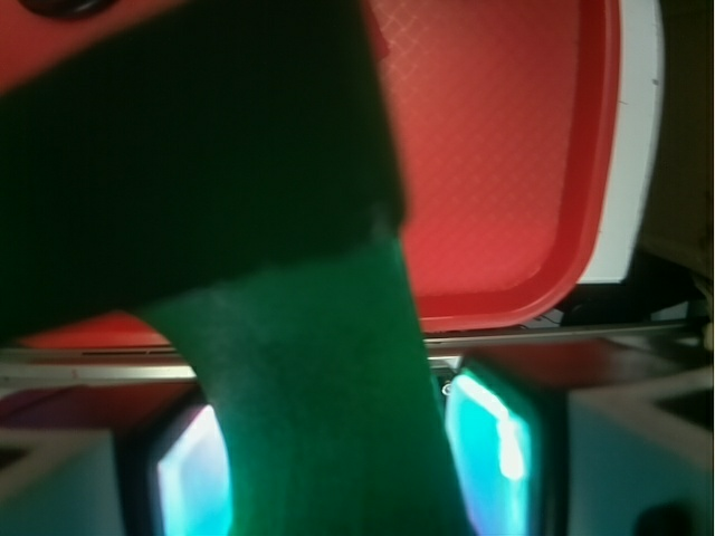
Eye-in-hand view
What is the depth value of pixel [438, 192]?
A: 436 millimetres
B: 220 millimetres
B

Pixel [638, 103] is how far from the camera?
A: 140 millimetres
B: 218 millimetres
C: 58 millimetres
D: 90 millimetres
B

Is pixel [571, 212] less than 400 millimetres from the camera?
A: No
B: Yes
B

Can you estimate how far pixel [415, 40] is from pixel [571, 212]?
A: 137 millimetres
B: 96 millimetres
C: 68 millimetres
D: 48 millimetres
A

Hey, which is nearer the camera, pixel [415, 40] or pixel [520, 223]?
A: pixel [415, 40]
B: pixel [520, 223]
A

